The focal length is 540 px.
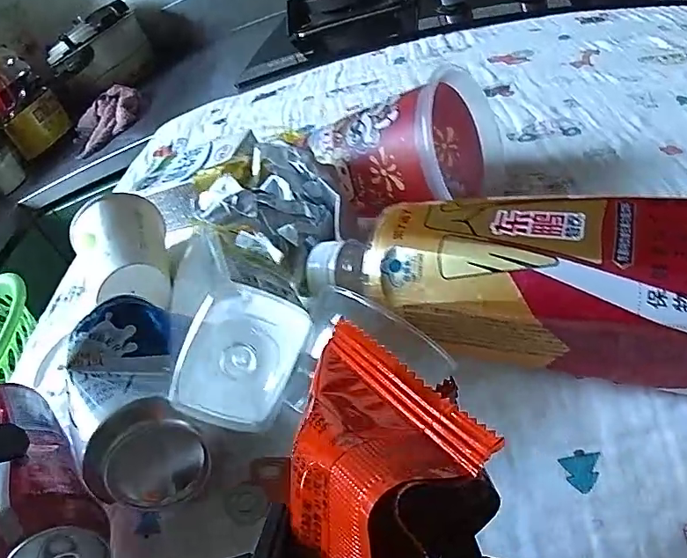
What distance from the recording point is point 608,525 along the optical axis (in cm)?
16.1

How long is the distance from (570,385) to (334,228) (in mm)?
140

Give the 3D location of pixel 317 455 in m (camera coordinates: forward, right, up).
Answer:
(0.102, -0.005, -0.034)

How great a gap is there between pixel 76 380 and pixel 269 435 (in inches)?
3.75

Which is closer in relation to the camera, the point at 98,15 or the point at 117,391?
the point at 117,391

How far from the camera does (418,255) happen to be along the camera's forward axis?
0.207 metres

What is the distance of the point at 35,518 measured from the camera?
6.72 inches

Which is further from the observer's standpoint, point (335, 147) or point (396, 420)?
point (335, 147)

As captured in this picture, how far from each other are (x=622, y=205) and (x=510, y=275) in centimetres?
5.2

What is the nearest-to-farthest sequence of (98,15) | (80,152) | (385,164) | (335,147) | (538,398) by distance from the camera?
(538,398) → (385,164) → (335,147) → (80,152) → (98,15)

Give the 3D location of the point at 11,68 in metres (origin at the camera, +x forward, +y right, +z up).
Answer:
(0.868, -0.642, 0.448)

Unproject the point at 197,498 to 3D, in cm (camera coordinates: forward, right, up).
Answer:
(23.3, -7.0, -10.1)

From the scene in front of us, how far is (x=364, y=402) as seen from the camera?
0.110 m

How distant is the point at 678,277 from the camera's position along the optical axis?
0.154 m

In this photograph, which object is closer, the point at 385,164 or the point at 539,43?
the point at 385,164

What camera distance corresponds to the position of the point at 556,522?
0.556 feet

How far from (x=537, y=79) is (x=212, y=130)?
0.350m

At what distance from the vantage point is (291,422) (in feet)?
0.807

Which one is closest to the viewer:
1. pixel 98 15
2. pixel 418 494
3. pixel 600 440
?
pixel 418 494

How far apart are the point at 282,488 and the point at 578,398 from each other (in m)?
0.132

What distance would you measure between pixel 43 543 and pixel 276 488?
0.105 meters

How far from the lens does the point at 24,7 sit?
3.491 feet

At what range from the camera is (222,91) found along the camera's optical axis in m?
0.752
